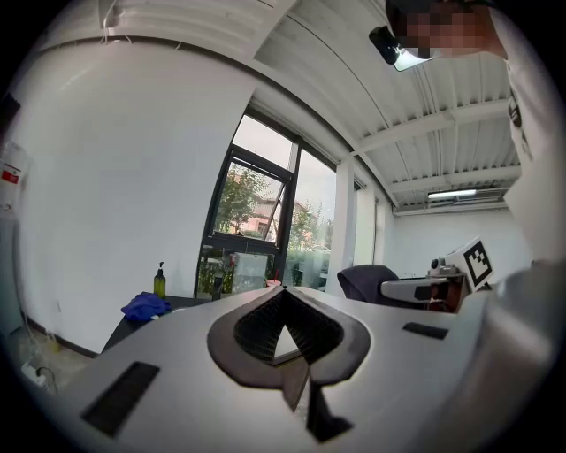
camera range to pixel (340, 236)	1.73m
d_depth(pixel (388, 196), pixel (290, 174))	1.65m
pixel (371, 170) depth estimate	2.16m
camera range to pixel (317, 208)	1.92m
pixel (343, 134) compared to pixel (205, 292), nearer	Pixel (205, 292)
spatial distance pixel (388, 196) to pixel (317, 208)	2.74m
